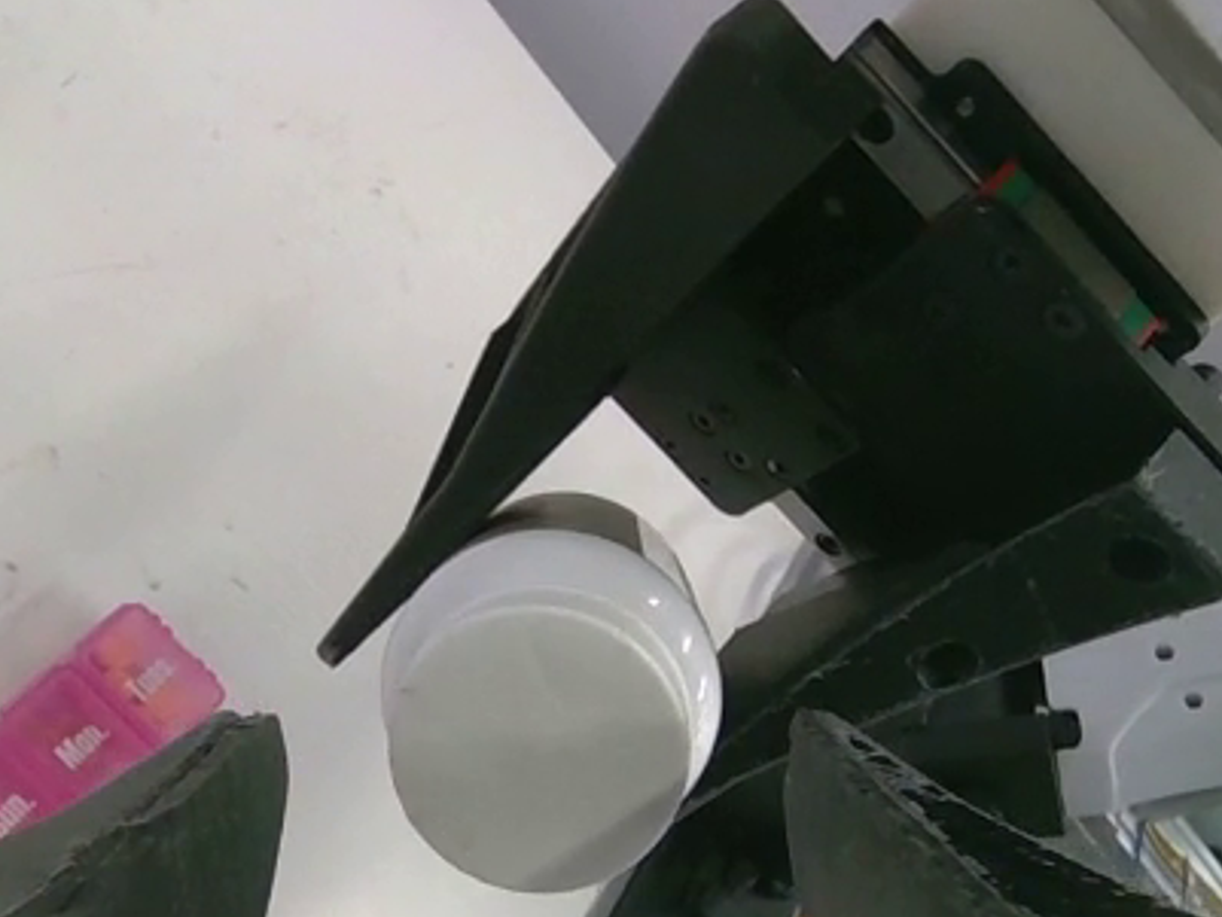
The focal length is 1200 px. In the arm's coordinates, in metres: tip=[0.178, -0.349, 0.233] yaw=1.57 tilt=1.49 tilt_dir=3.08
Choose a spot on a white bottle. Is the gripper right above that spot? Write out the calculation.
White bottle: at (550, 662)
Going straight down, the gripper lands at: (518, 741)
Offset right in the image ≈ -0.001 m
Offset up in the image ≈ 0.008 m
Image right, in the arm's axes = (cos(yaw), sin(yaw)) = (cos(1.57), sin(1.57)) = (0.001, 1.000)
Image up, in the arm's axes = (-sin(yaw), cos(yaw)) = (-1.000, 0.001)
Move = offset right × image right + offset up × image up = -0.001 × (0.001, 1.000) + 0.008 × (-1.000, 0.001) = (-0.008, -0.001) m
Goal = tip + move = (0.178, -0.349) + (-0.008, -0.001) = (0.170, -0.350) m
Distance to move = √((-0.008)² + (-0.001)²) = 0.008 m
Lined up (within 0.02 m)? 0.008 < 0.02, so yes
